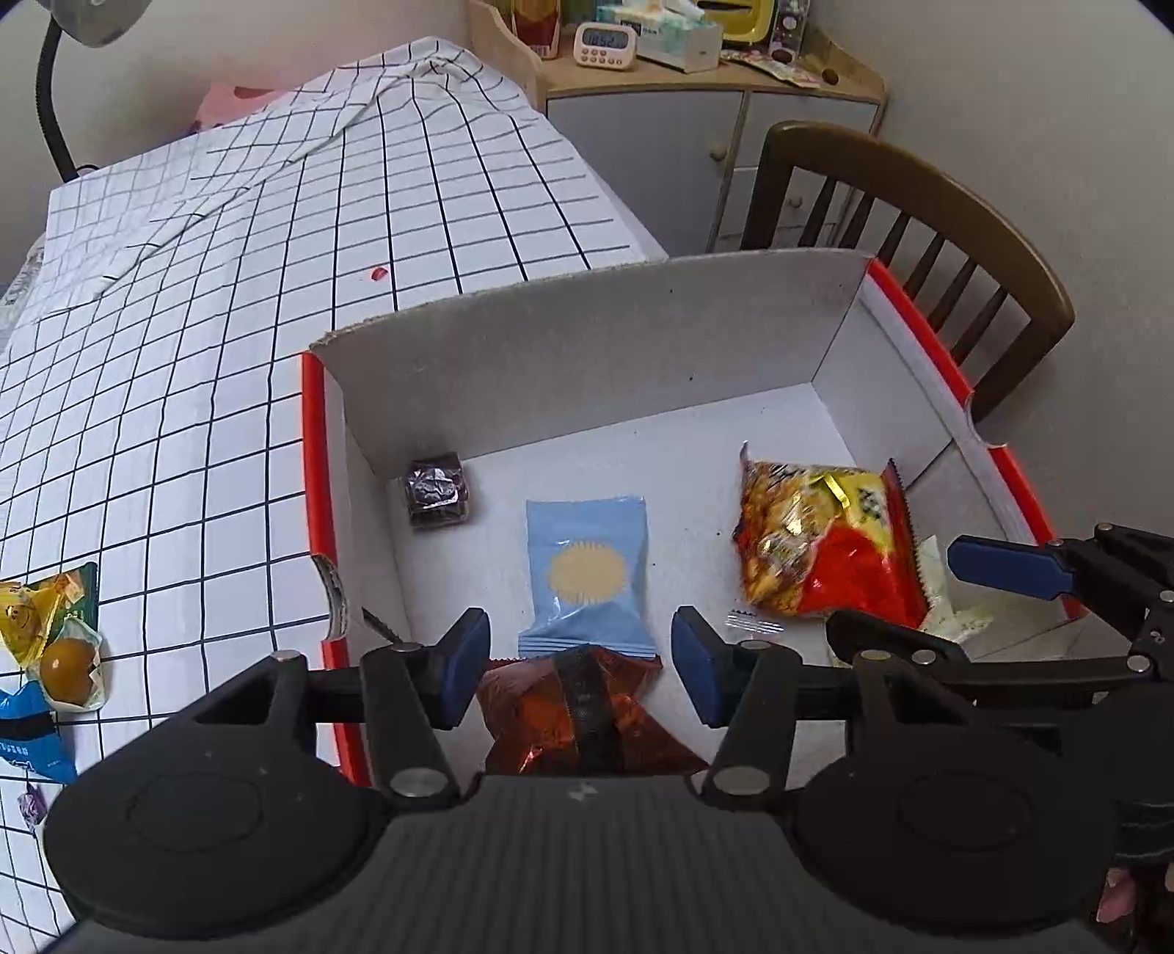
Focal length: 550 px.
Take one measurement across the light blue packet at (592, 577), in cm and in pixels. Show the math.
Actual span ≈ 5.3 cm
Edge pixels: (530, 577), (643, 577)
Apparent span = 643 − 530 = 113 px
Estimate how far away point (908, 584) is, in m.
0.20
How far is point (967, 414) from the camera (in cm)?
20.3
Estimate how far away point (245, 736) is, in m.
0.06
